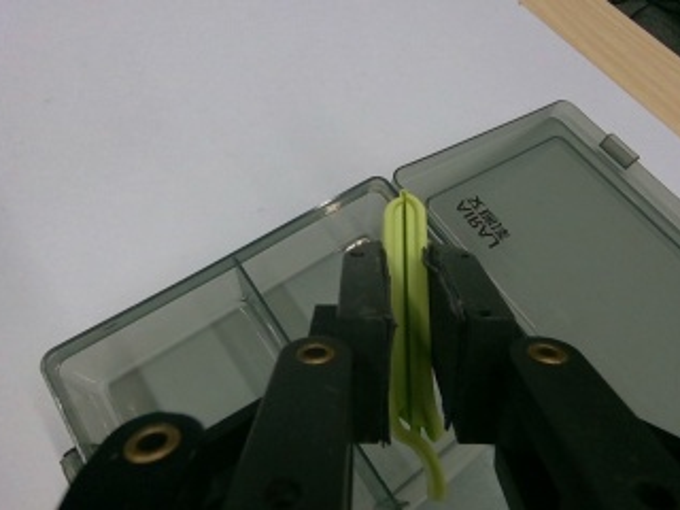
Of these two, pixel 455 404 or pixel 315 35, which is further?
pixel 315 35

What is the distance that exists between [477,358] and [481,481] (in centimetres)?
12.0

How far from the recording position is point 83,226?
208 mm

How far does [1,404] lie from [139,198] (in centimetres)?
9.6

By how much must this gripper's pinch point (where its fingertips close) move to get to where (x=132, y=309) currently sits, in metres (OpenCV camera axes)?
(-0.081, 0.011, 0.038)

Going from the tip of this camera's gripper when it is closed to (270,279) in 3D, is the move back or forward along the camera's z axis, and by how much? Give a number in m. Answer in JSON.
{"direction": "forward", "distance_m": 0.087}

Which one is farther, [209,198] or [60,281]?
[209,198]

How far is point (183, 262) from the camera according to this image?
20.3cm

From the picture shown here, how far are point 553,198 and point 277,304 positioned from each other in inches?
5.67

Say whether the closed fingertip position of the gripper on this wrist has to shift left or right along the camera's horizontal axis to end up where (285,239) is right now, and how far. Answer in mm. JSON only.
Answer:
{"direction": "left", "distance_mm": 35}

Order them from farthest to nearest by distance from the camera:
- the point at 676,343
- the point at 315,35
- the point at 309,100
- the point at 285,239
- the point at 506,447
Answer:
1. the point at 315,35
2. the point at 309,100
3. the point at 676,343
4. the point at 285,239
5. the point at 506,447

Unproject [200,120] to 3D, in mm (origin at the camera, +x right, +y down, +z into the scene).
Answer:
(-70, -69, 239)

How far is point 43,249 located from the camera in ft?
0.662

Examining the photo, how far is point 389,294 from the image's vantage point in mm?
82

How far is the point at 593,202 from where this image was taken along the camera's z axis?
225 millimetres

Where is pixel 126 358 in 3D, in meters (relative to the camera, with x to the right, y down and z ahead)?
(-0.078, 0.038, 0.173)

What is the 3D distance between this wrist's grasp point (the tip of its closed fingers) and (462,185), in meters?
0.119

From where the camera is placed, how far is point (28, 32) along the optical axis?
0.848ft

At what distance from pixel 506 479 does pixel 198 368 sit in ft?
0.454

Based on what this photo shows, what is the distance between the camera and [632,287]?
0.205 meters

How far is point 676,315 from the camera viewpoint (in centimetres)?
20.0

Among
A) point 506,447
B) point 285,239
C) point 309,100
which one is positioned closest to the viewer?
point 506,447

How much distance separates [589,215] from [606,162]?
0.124 feet

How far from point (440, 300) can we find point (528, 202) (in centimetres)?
15.9

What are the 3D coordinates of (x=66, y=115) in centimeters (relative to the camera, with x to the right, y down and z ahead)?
(-13.4, -6.9, 23.5)

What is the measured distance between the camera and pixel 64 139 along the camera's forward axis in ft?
0.748

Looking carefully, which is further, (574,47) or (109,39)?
(574,47)
